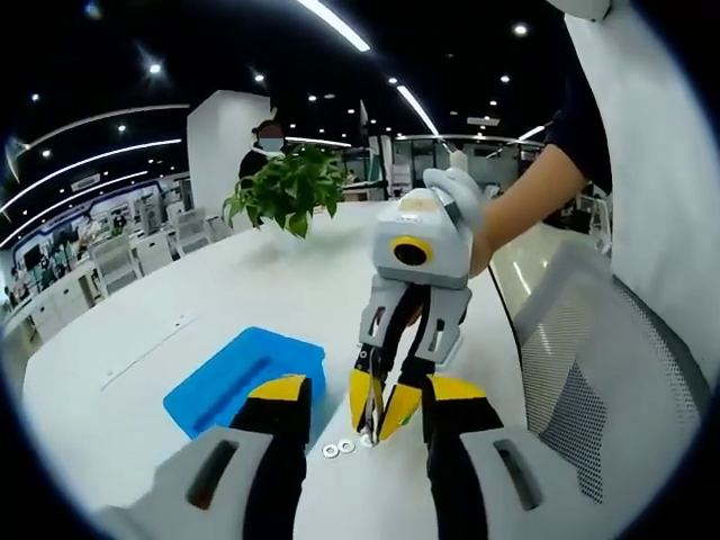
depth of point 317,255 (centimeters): 69
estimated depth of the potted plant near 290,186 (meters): 0.58
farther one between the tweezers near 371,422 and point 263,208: point 263,208
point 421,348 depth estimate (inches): 6
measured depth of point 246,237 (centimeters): 102
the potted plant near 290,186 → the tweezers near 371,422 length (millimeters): 583
